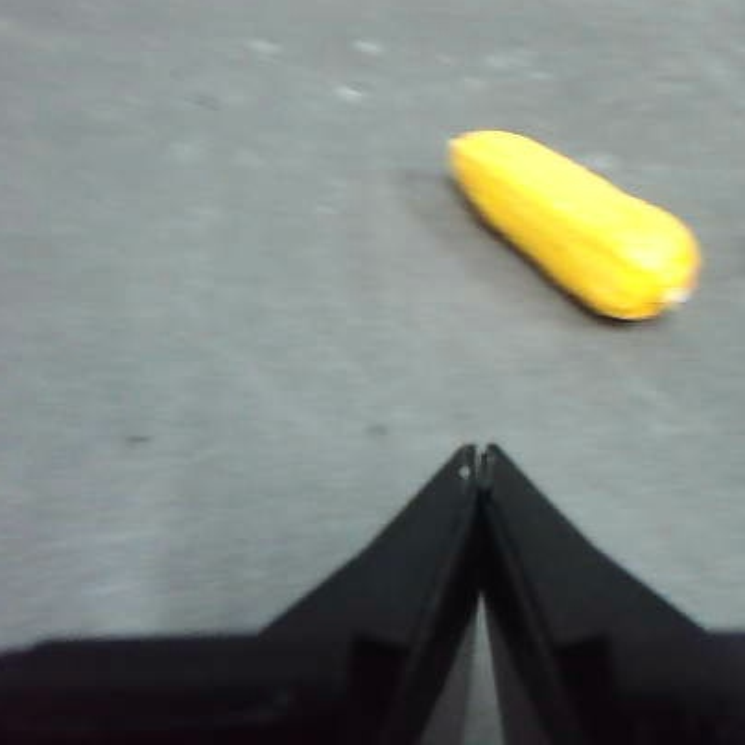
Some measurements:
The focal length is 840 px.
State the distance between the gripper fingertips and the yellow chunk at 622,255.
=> 18.0cm
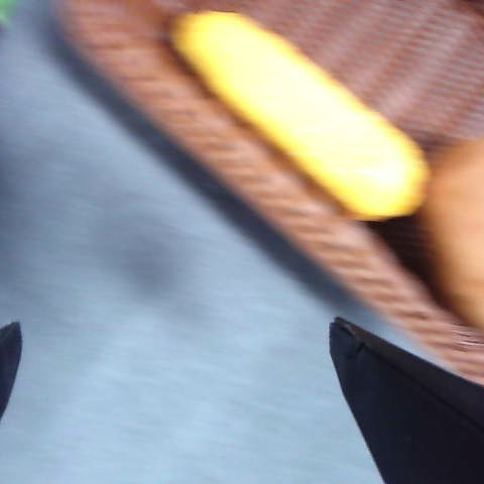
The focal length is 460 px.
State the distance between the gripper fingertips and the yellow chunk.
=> 16.2cm
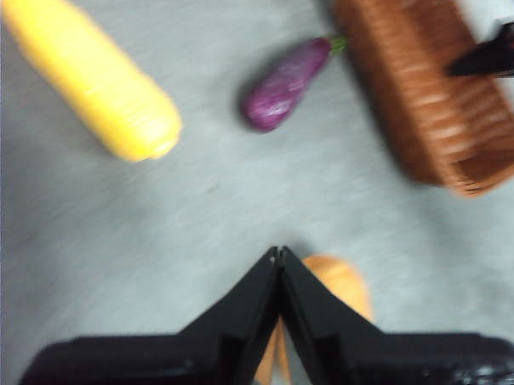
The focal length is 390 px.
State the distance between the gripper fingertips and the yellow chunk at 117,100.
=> 15.7cm
